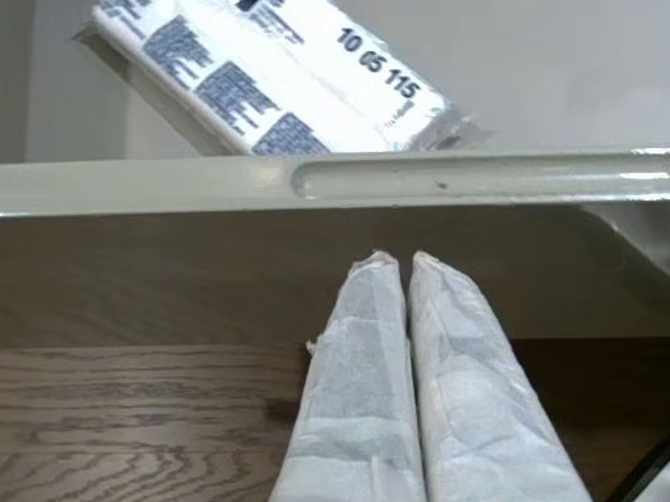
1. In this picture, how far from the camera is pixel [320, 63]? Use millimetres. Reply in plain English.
The distance from the camera to pixel [320, 63] comes out to 473mm.
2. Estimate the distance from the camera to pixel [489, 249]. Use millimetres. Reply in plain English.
In camera coordinates, pixel [489, 249] has a depth of 310mm.
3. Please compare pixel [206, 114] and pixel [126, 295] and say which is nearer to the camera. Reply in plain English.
The nearer to the camera, of pixel [206, 114] and pixel [126, 295], is pixel [126, 295].
